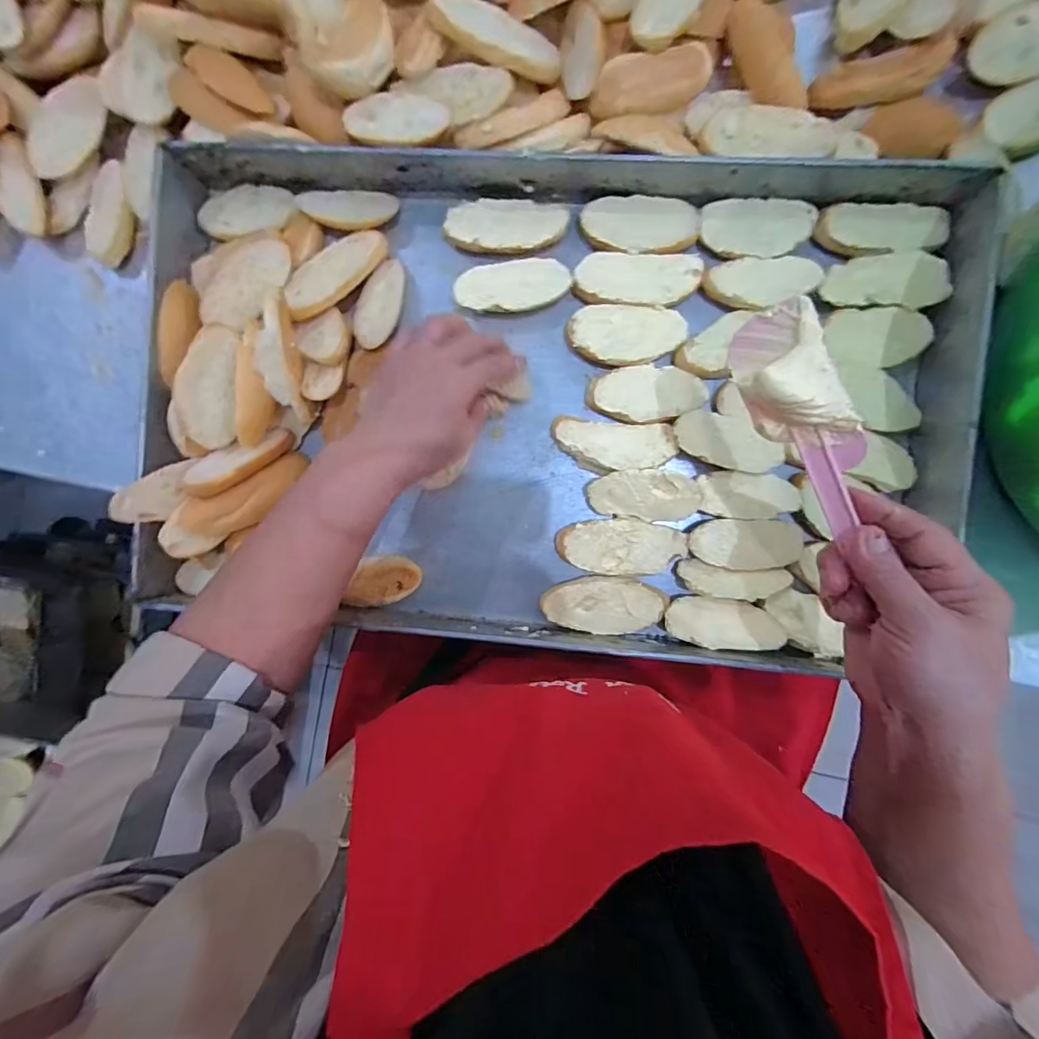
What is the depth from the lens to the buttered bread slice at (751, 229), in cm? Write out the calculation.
Edge pixels: (698, 224), (816, 221)
Real size across the view ≈ 9.0 cm
Size in the image = √((816 - 698)² + (224 - 221)²) = 118 px
Focal length ≈ 470 px
Depth = focal length × real size / size in the image = 470 × 9.0 / 118 = 35.8 cm
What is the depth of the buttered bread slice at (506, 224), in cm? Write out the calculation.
Edge pixels: (442, 225), (567, 229)
Real size across the view ≈ 9.8 cm
Size in the image = √((567 - 442)² + (229 - 225)²) = 125 px
Depth = focal length × real size / size in the image = 470 × 9.8 / 125 = 36.8 cm
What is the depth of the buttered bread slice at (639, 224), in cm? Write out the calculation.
Edge pixels: (579, 223), (699, 223)
Real size across the view ≈ 9.3 cm
Size in the image = 699 - 579 = 120 px
Depth = focal length × real size / size in the image = 470 × 9.3 / 120 = 36.4 cm
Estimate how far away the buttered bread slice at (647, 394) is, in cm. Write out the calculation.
Edge pixels: (586, 394), (708, 394)
Real size across the view ≈ 9.7 cm
Size in the image = 708 - 586 = 122 px
Depth = focal length × real size / size in the image = 470 × 9.7 / 122 = 37.4 cm
